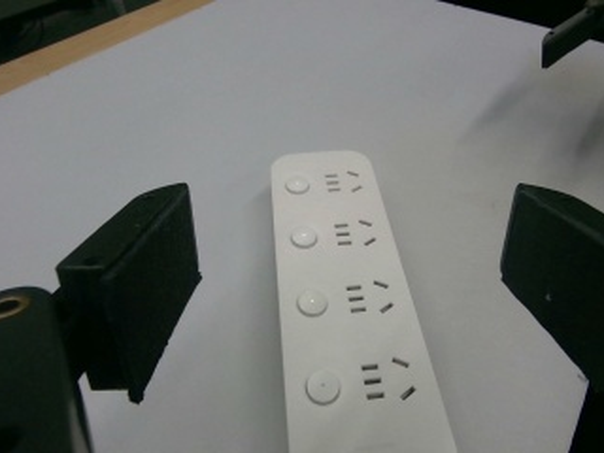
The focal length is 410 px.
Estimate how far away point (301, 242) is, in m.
0.230
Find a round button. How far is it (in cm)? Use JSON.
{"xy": [321, 382], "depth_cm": 17.9}
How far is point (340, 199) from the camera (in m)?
0.254
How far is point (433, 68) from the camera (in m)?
0.428
